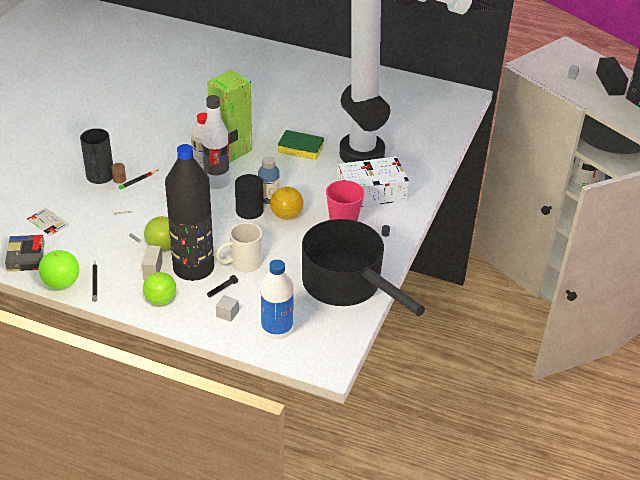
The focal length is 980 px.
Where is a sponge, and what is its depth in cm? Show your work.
Position in the image: (300, 144)
Edges: (280, 140), (321, 149)
Size in the image = sqrt((321 - 280)^2 + (149 - 140)^2) = 42 px
Real size: about 10.2 cm
Distance from the camera = focal length * real size / size in the image = 980 * 10.2 / 42 = 238.0 cm
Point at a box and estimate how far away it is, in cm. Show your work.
Position in the image: (377, 179)
Edges: (370, 160), (376, 204)
Size in the image = sqrt((376 - 370)^2 + (204 - 160)^2) = 44 px
Real size: about 10.6 cm
Distance from the camera = focal length * real size / size in the image = 980 * 10.6 / 44 = 236.1 cm
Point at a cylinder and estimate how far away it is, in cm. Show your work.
Position in the image: (249, 196)
Edges: (235, 196), (262, 196)
Size in the image = 262 - 235 = 27 px
Real size: about 6.0 cm
Distance from the camera = focal length * real size / size in the image = 980 * 6.0 / 27 = 217.8 cm
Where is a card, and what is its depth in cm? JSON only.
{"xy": [48, 221], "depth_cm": 219.5}
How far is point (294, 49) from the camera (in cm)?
279.1
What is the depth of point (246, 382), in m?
2.806
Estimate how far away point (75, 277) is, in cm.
201.5
